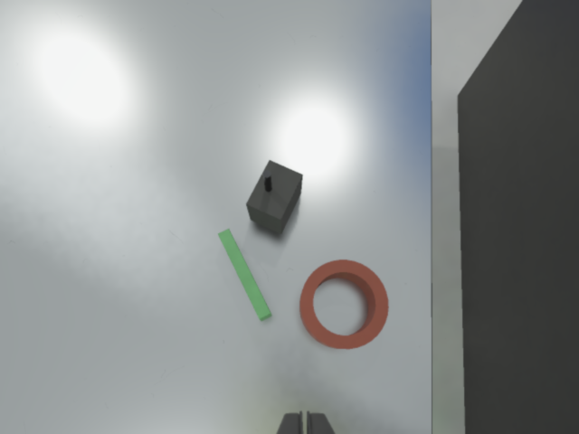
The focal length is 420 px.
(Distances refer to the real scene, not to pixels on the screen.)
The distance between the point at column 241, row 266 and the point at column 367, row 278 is 159 millimetres.
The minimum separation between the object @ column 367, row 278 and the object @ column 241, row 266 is 36 millimetres.
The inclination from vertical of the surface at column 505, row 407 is 0°.
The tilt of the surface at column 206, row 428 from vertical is 90°.
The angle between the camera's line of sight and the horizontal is 73°.
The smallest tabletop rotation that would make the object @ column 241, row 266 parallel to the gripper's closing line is 62°.
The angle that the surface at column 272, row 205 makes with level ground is 0°.
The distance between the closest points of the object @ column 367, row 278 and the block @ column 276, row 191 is 72 millimetres.
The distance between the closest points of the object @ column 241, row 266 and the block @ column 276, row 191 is 33 millimetres.
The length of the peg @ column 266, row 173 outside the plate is 47 millimetres.
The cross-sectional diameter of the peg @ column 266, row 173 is 9 millimetres.
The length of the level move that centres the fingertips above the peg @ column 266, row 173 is 210 millimetres.
